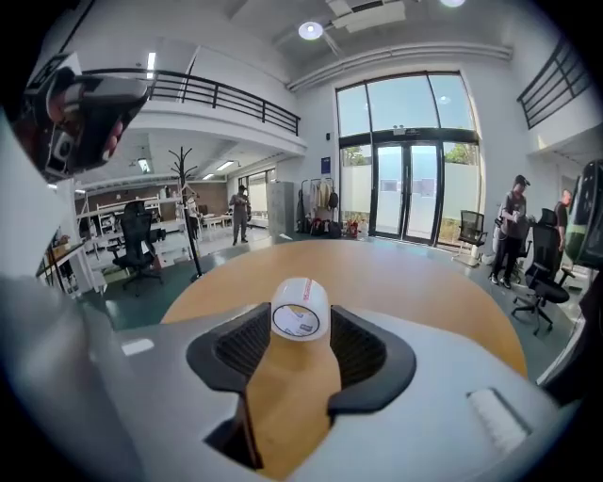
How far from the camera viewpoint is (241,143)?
8.997 ft

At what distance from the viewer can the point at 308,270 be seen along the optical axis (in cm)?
44.6

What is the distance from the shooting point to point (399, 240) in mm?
2942

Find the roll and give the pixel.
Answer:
(300, 308)

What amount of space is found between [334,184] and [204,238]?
452.6 centimetres

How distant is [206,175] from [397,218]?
679.9 centimetres

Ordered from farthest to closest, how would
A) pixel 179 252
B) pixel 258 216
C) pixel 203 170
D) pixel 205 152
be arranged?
pixel 258 216
pixel 203 170
pixel 205 152
pixel 179 252

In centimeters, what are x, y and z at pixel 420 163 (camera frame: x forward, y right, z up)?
(228.2, 249.0, 152.1)

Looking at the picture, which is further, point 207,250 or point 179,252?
point 207,250

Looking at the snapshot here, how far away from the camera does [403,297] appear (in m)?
0.294

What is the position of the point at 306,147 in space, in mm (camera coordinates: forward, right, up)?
(3606, 123, 2473)

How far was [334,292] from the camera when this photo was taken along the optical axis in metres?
0.338

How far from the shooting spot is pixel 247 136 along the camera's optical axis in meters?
2.378

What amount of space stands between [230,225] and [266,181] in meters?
2.494

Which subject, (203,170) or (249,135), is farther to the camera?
(203,170)

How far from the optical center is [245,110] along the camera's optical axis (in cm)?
238.4

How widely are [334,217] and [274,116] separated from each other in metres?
3.070

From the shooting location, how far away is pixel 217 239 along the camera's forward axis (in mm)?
4219
